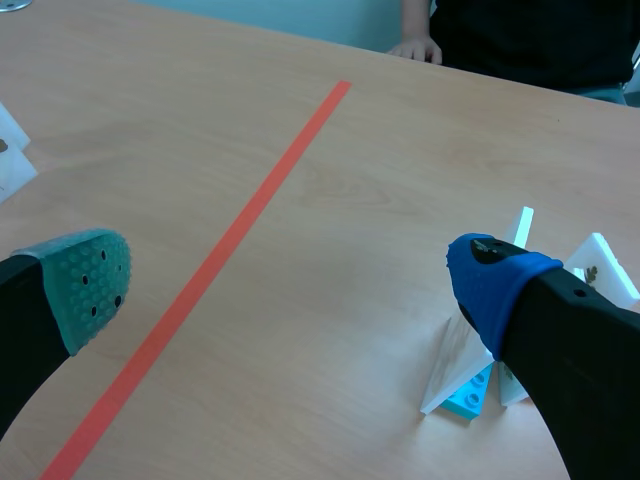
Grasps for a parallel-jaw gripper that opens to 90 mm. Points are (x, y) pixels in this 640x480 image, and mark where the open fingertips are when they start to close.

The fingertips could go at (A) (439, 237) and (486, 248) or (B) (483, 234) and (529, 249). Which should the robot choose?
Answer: B

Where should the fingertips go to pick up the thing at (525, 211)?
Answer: [[480, 243], [529, 259]]

